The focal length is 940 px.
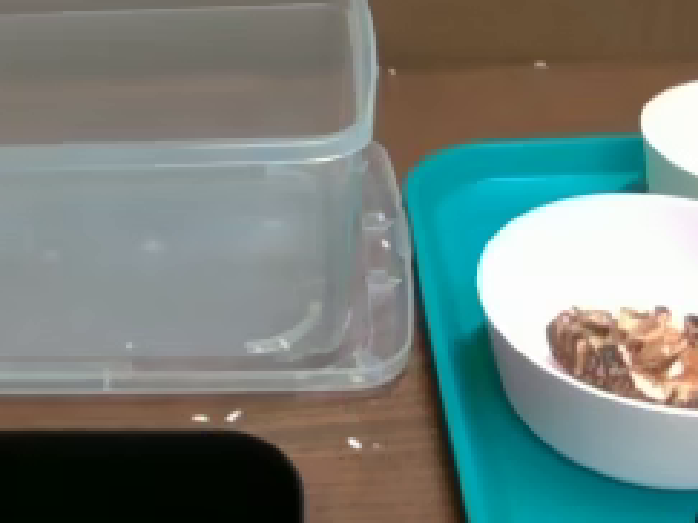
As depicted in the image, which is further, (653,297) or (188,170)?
(653,297)

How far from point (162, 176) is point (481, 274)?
0.11m

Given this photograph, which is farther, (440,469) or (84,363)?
(84,363)

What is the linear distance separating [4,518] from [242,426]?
0.09 metres

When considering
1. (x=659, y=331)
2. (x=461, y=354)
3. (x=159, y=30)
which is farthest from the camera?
(x=159, y=30)

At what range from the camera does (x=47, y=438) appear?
276 millimetres

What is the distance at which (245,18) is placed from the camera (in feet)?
1.47

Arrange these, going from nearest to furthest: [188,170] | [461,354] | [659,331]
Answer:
[188,170], [659,331], [461,354]

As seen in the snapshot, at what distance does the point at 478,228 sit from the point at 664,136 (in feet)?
0.30

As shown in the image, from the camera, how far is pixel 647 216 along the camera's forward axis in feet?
1.19

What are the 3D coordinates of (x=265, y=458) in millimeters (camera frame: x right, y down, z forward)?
(-25, 56, 272)

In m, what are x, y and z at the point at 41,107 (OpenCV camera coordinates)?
(-0.161, -0.080, 0.472)

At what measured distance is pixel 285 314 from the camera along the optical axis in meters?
0.36

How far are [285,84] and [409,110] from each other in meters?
0.11

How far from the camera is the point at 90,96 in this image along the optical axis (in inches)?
18.48

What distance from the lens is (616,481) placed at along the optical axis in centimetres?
31.6

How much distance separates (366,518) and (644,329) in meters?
0.12

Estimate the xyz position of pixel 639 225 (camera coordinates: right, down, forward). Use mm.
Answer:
(107, -14, 361)

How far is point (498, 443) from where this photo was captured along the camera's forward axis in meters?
0.33

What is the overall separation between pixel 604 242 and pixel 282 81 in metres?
0.19

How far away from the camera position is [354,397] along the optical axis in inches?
13.86

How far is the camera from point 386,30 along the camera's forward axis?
1.977 ft

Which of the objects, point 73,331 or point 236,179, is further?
point 73,331
